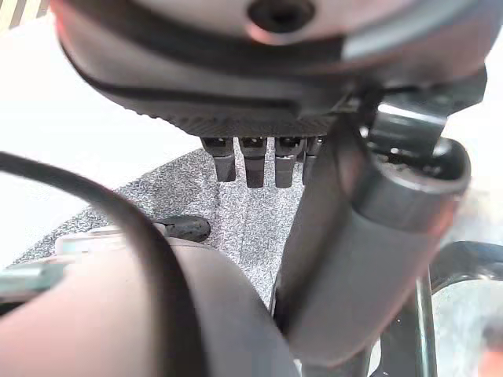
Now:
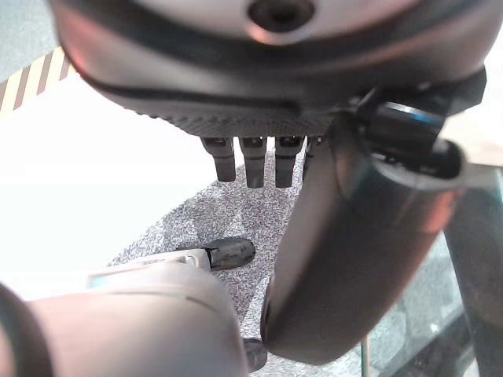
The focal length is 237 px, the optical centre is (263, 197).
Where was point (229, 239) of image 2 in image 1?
[186, 216]
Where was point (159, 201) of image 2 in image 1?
[114, 172]
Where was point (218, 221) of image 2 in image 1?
[176, 198]
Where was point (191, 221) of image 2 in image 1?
[147, 195]
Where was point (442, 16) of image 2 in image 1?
on the gripper
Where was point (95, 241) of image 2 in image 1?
[38, 206]
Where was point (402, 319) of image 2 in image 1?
hidden
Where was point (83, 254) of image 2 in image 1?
[24, 218]
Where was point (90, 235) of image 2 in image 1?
[33, 199]
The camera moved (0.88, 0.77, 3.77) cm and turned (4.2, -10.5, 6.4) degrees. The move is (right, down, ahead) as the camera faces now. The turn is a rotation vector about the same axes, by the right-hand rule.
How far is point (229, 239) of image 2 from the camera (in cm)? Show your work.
Match in image 1: (186, 216)
Lens distortion: small
With the camera's turn undone = (186, 216) rotated by (-4.2, 10.5, -6.4) degrees = (235, 238)
Parallax in x = 235 − 229 = 6 px, too small to triangulate
Depth ≈ 58.1 cm
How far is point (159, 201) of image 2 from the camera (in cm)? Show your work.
Match in image 1: (114, 172)
Lens distortion: small
With the camera's turn undone = (114, 172) rotated by (-4.2, 10.5, -6.4) degrees = (168, 204)
Parallax in x = 168 − 159 = 9 px, too small to triangulate
Depth ≈ 56.9 cm
